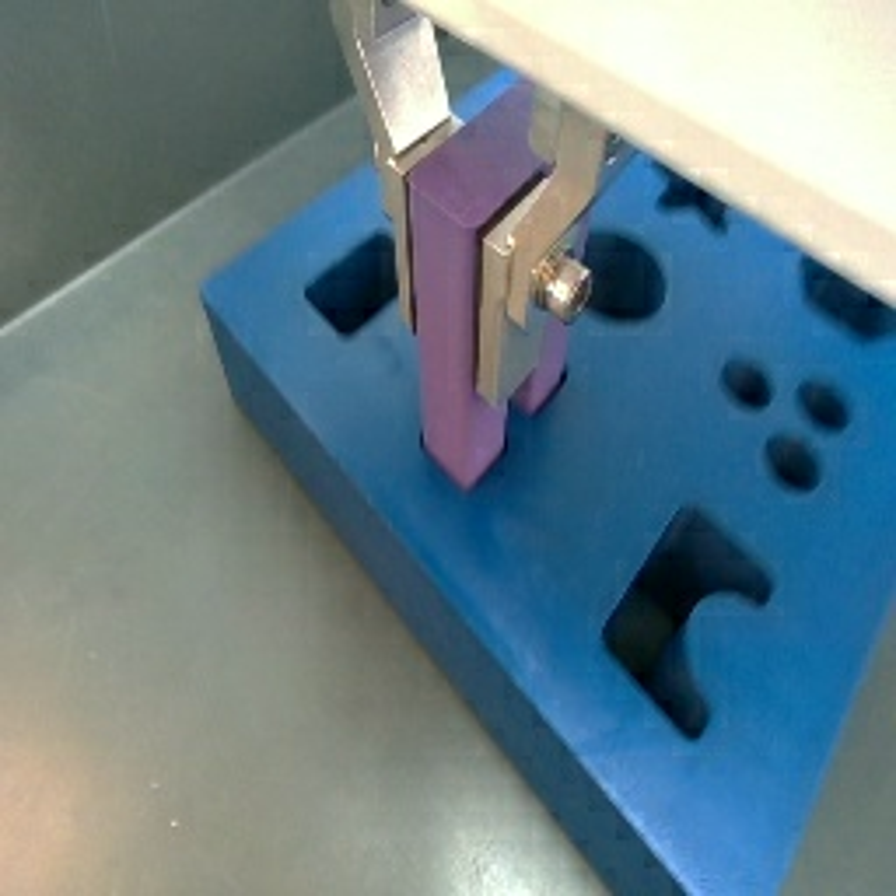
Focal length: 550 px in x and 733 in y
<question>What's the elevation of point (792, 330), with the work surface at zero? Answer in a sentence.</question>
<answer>Point (792, 330) is 4.8 cm above the work surface.</answer>
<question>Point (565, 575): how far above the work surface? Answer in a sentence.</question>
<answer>Measured up from the work surface, point (565, 575) is at 4.9 cm.</answer>
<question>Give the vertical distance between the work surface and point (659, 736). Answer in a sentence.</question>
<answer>Point (659, 736) is 4.9 cm above the work surface.</answer>
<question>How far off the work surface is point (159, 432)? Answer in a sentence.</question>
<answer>Point (159, 432) is 0.0 cm above the work surface.</answer>
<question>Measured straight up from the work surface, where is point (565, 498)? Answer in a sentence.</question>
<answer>Relative to the work surface, the height of point (565, 498) is 4.9 cm.</answer>
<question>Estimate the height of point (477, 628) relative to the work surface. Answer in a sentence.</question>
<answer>Relative to the work surface, the height of point (477, 628) is 4.9 cm.</answer>
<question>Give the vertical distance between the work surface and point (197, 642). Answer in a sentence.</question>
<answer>Relative to the work surface, the height of point (197, 642) is 0.0 cm.</answer>
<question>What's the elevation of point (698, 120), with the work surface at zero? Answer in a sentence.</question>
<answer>Relative to the work surface, the height of point (698, 120) is 16.0 cm.</answer>
